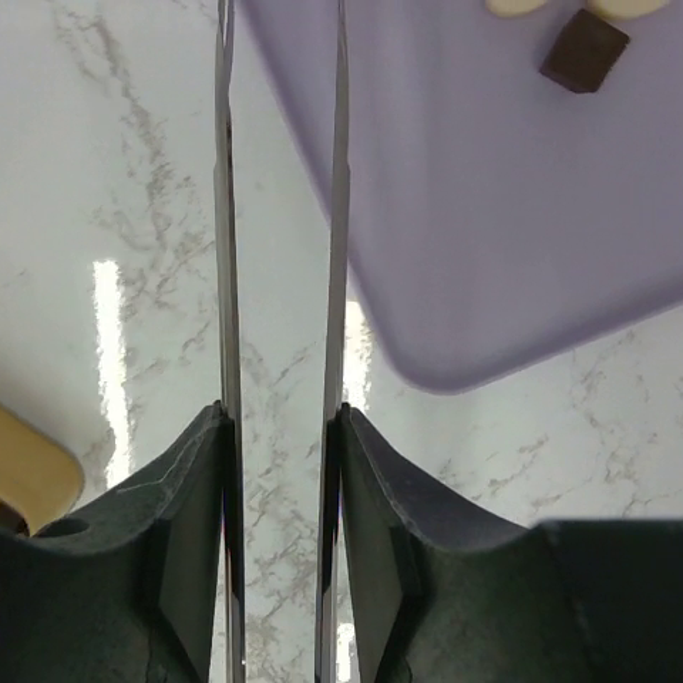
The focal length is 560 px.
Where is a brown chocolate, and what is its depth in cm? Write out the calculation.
Pixel: (586, 49)
Edges: (558, 37), (610, 70)
Apparent size = sqrt((610 - 558)^2 + (70 - 37)^2) = 62 px
Actual size: about 2.7 cm
Distance from the camera = focal length * actual size / apparent size = 560 * 2.7 / 62 = 24.4 cm
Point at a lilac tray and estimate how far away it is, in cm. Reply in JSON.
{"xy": [534, 216], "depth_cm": 27.2}
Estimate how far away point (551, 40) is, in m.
0.256
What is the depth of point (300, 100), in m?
0.263
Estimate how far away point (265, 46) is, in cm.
26.0
